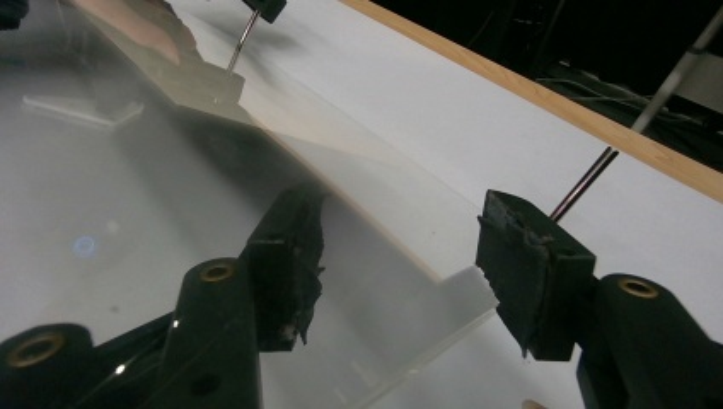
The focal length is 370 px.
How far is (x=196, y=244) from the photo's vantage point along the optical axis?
0.196m

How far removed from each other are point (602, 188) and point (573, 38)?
6.782 ft

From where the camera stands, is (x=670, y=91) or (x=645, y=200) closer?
(x=645, y=200)

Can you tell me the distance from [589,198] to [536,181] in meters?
0.036

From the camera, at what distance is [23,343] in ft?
0.176

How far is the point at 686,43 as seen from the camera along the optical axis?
1.559 m

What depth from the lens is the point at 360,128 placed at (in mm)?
288

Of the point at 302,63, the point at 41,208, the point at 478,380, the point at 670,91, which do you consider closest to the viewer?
the point at 478,380

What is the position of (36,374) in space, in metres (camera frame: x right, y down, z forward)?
(-0.043, 0.023, 0.049)

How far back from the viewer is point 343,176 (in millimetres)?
246

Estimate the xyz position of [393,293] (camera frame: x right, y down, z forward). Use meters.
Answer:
(0.016, 0.045, 0.187)

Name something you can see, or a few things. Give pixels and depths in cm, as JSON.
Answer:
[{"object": "plate", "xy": [128, 212], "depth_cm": 20.7}]

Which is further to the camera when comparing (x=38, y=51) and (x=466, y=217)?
(x=38, y=51)

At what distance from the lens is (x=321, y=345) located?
16.5cm

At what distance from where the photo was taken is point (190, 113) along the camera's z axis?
280 millimetres

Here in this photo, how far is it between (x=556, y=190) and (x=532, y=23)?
1594 mm

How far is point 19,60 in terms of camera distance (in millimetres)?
307

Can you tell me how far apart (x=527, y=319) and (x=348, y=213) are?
0.152m
